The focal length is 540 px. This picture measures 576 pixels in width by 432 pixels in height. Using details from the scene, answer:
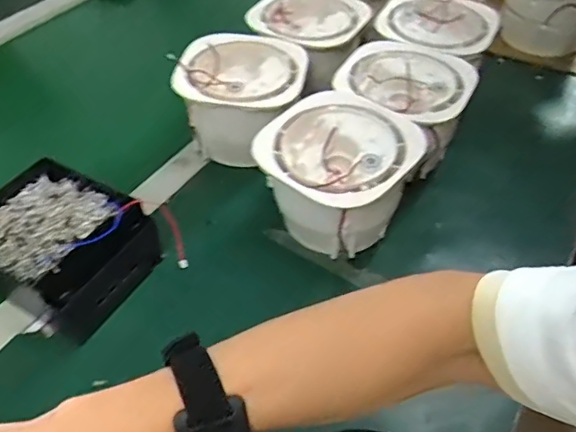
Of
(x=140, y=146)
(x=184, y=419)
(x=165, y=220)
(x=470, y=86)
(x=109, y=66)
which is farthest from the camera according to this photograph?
(x=140, y=146)

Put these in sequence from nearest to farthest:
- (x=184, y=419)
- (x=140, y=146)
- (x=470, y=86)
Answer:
(x=184, y=419) < (x=470, y=86) < (x=140, y=146)

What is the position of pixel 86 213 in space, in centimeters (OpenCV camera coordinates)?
(-18.2, -0.2, 48.6)

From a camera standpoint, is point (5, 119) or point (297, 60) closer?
point (297, 60)

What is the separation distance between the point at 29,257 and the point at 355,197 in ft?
0.914

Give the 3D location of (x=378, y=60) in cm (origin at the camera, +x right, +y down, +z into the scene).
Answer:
(10.3, -17.8, 61.2)

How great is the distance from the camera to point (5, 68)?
1599mm

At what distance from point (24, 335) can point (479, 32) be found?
0.607 m

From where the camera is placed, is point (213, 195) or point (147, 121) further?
point (147, 121)

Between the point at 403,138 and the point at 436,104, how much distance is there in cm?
7.9

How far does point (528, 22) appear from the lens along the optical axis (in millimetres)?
757

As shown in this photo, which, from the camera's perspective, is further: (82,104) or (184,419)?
(82,104)

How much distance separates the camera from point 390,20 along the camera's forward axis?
0.689 meters

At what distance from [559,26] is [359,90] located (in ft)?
1.198

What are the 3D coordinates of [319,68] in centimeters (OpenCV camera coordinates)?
(3.7, -17.5, 63.6)

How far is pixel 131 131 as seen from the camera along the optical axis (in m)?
1.835

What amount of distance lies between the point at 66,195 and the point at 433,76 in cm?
39.9

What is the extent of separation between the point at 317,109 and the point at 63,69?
4.513 feet

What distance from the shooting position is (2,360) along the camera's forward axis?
0.468 m

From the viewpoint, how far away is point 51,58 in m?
1.612

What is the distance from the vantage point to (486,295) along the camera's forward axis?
0.277 metres

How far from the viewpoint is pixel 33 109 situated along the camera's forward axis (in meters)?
1.698

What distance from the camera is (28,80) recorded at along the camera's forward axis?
1643mm
